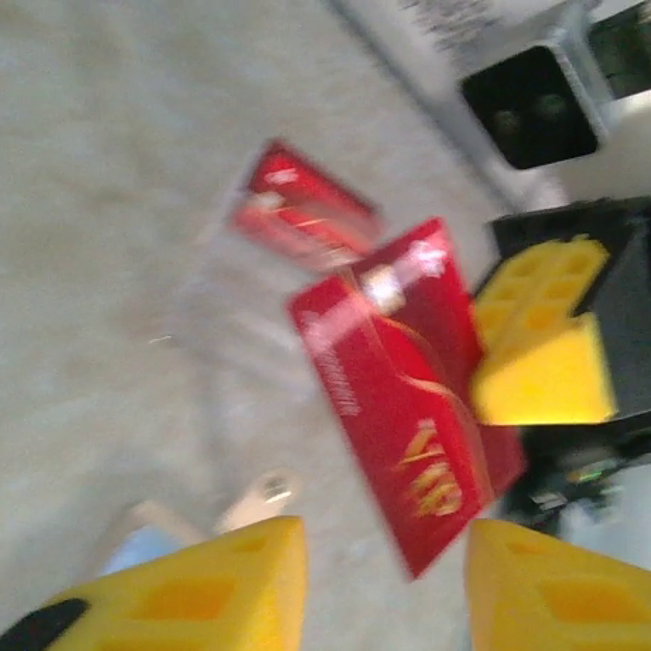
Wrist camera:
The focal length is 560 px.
Prompt: Would the tool's pointing direction hit within 0.9 inches of the red credit card seen at [398, 425]? Write 1 for yes and 0 for no.
Response: 1

Prompt: Give me the range from the camera to the red credit card seen at [398, 425]. Answer in a sentence.
Response: From the lens, the red credit card seen at [398, 425] is about 5.6 inches away.

